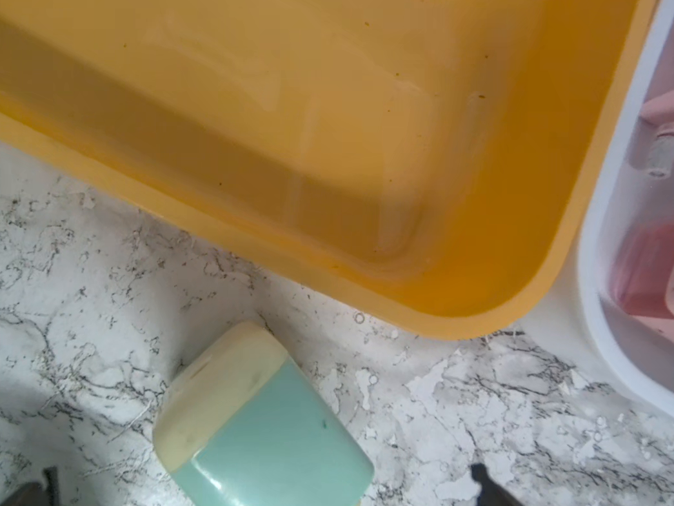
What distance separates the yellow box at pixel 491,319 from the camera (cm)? 17.2 centimeters
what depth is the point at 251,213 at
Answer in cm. 21.3 centimeters
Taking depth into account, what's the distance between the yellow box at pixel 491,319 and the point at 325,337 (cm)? 8.3 centimeters
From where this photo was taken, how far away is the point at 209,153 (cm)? 20.9 centimeters
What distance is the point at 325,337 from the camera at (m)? 0.225 meters
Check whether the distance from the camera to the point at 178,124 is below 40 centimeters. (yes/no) Yes
